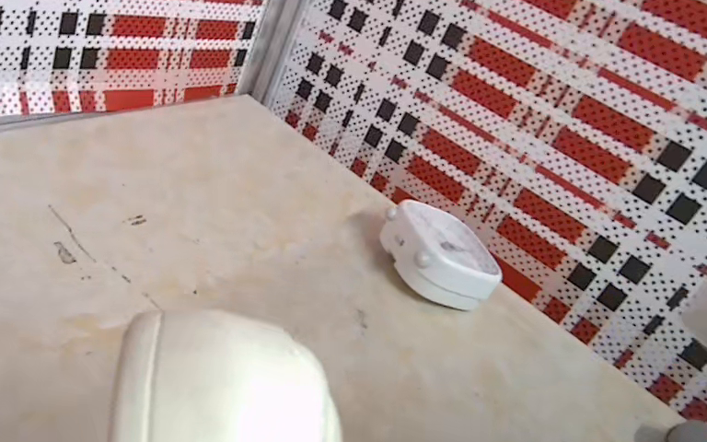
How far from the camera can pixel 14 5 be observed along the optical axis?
1.585 feet

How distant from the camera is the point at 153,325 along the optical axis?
9.3 centimetres

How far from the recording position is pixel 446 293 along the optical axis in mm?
557

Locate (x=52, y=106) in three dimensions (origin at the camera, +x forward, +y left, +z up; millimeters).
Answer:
(562, 296, 107)

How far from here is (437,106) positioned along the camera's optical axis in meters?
0.718

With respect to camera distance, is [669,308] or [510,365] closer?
[510,365]

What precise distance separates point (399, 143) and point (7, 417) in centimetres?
53.8

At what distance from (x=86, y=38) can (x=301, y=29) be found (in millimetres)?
289

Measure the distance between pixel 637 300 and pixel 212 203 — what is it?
0.413 m

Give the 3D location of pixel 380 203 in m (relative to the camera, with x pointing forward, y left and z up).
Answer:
(0.685, -0.023, 0.018)

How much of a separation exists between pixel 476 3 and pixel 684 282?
309 millimetres

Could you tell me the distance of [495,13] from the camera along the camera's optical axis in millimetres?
669

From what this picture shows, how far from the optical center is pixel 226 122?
672 mm

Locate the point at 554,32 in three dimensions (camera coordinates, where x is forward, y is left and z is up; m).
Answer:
(0.650, -0.182, 0.170)

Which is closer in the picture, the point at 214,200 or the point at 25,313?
the point at 25,313

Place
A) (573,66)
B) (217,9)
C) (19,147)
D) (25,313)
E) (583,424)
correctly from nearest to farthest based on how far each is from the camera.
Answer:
(25,313), (19,147), (583,424), (573,66), (217,9)

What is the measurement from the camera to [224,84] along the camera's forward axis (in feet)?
2.481

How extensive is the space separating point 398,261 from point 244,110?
0.909 feet

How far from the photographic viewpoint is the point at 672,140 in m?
0.627

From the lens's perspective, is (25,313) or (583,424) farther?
(583,424)

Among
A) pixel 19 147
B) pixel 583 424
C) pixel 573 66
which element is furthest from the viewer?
pixel 573 66

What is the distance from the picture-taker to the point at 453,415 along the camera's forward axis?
1.537 feet

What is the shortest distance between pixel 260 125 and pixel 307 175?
0.301ft
